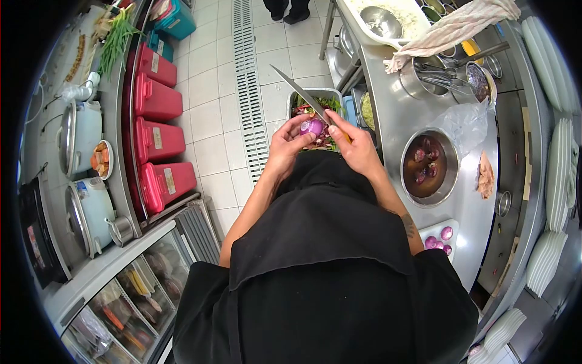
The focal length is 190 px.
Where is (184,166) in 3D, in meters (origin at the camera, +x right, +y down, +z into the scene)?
(-0.950, -0.159, 1.238)

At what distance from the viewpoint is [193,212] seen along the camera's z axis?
1.182 m

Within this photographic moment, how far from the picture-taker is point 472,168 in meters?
0.551

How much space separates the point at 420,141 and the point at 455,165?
0.156 metres

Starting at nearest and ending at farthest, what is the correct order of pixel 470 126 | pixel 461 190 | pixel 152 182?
1. pixel 470 126
2. pixel 461 190
3. pixel 152 182

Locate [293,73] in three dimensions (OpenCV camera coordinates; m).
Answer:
(-0.090, -0.851, 1.224)

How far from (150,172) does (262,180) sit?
979 millimetres

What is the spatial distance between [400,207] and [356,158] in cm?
14.3

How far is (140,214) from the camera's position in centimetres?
78.2

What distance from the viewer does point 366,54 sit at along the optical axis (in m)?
0.469

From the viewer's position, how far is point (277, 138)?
375mm

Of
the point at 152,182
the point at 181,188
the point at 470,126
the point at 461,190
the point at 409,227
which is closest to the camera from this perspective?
the point at 409,227

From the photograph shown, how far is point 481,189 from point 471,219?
142mm

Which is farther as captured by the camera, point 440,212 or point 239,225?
point 440,212

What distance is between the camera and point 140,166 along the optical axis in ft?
2.678

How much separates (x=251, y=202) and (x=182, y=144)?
1.362 meters

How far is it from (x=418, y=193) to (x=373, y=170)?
29.3 cm

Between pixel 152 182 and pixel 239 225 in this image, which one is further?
pixel 152 182

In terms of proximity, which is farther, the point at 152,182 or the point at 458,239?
the point at 152,182

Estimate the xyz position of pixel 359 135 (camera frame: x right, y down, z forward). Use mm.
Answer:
(101, -96, 333)

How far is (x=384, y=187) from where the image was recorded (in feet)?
1.133

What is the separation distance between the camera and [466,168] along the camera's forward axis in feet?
1.808

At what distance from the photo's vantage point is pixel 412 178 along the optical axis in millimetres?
506
